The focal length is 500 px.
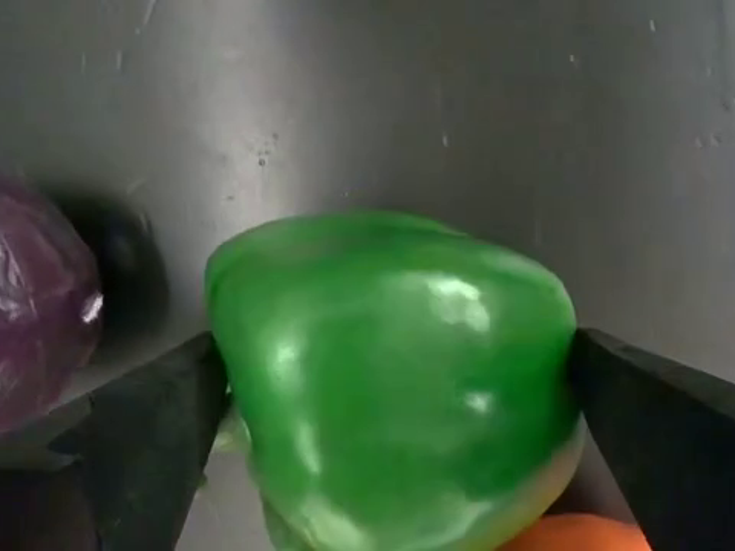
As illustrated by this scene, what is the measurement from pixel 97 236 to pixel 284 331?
0.309 ft

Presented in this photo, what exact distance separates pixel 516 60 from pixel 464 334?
9.7 cm

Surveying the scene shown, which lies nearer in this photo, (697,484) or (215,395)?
(697,484)

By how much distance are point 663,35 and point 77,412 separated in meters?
0.175

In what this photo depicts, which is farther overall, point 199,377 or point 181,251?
point 181,251

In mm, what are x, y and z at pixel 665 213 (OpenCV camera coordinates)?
(90, -19, 150)

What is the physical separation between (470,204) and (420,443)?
82mm

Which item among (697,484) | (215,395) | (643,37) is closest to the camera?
(697,484)

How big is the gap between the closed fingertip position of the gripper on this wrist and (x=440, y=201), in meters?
0.057

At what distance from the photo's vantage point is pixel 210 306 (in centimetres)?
9.5

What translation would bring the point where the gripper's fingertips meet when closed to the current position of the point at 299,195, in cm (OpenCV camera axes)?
(-3.0, -4.2, 3.7)

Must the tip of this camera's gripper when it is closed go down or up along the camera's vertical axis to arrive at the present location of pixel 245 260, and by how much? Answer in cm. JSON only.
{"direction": "up", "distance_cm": 2.1}

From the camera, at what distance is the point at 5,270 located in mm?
104

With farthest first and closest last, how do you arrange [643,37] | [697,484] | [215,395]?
[643,37] → [215,395] → [697,484]

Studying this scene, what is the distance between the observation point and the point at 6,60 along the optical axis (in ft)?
0.463

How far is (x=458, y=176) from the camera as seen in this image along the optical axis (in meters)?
0.147

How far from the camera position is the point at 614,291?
152 mm

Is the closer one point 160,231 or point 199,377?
point 199,377

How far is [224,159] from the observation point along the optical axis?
14.5 centimetres

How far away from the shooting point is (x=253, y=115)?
0.144 m

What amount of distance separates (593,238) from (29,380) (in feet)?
0.499

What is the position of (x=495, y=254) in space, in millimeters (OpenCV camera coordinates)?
(25, -4, 96)

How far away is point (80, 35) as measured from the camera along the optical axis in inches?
5.56

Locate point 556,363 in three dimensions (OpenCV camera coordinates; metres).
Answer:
(0.038, 0.018, 0.099)

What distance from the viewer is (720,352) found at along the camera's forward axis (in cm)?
15.4

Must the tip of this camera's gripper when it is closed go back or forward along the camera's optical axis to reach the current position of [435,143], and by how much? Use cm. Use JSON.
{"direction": "forward", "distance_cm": 3.7}

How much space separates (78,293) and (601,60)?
0.156 metres
